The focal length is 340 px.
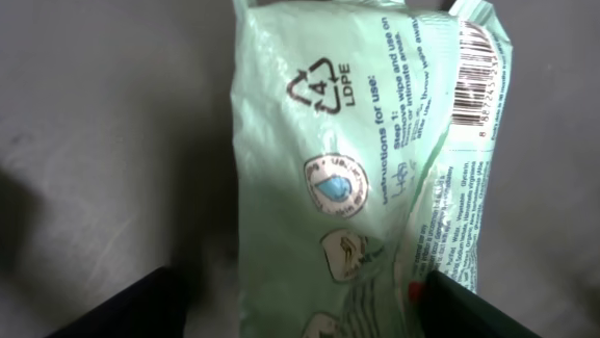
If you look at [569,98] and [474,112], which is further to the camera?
[569,98]

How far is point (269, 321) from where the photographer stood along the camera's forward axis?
8.0 centimetres

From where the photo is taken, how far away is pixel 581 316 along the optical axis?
0.13 meters

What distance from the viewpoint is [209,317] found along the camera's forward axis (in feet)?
0.34

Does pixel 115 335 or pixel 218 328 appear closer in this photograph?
pixel 115 335

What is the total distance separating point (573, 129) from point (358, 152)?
0.09 meters

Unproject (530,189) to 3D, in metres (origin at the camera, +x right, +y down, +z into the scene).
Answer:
(0.080, 0.007, 0.116)

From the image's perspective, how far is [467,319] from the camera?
72 millimetres

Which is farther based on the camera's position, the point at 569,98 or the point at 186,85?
the point at 569,98

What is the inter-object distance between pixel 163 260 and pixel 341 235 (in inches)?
2.12

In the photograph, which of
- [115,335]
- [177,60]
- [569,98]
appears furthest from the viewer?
[569,98]

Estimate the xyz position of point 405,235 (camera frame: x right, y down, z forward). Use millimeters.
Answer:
(27, 17, 87)

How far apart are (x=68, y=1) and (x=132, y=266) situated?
0.229 ft

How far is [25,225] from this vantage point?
87 millimetres

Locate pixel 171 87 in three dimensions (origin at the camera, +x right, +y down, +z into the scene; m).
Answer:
(-0.034, -0.021, 0.088)

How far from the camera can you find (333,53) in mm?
71

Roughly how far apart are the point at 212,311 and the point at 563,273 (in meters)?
0.13

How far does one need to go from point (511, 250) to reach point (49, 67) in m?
0.15

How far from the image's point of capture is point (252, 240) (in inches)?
3.10

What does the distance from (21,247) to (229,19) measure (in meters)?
0.08

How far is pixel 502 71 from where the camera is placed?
88 millimetres

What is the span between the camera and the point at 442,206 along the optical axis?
89mm

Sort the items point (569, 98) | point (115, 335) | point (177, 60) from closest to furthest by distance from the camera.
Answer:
point (115, 335) < point (177, 60) < point (569, 98)
